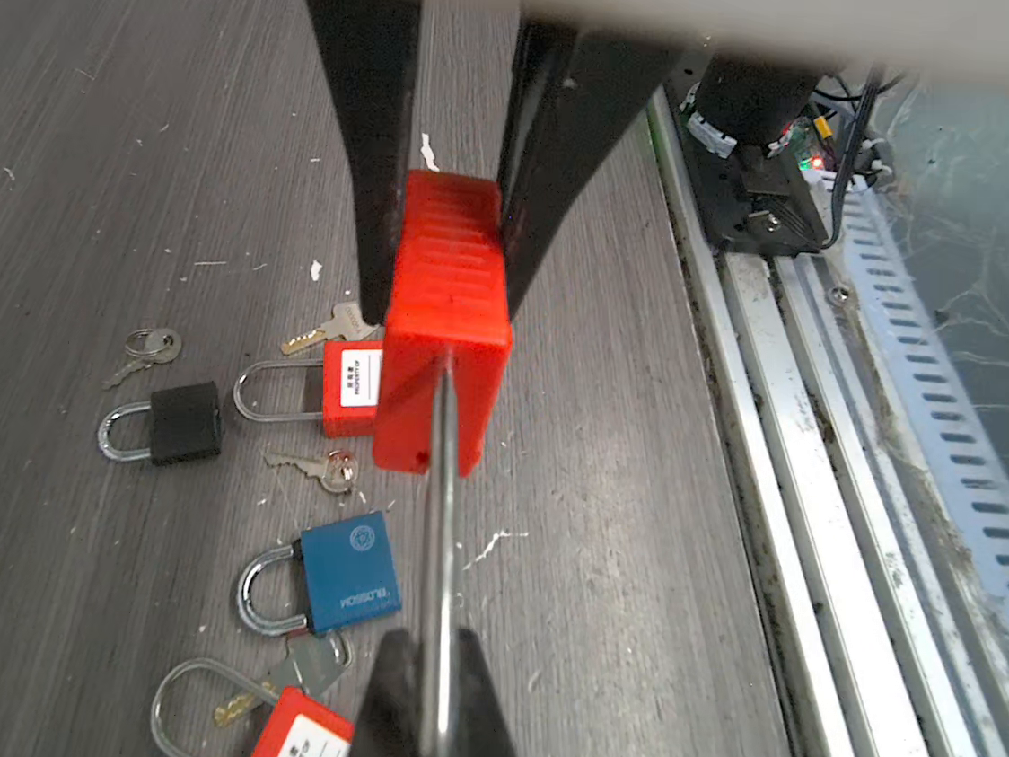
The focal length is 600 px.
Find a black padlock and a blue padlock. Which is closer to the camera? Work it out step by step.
Black padlock: pixel (183, 409), depth ≈ 27.1 cm
Blue padlock: pixel (345, 552), depth ≈ 24.0 cm
Depths: 24.0 < 27.1
Answer: blue padlock
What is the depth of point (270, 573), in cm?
24.8
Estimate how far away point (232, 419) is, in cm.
28.2
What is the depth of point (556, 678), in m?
0.236
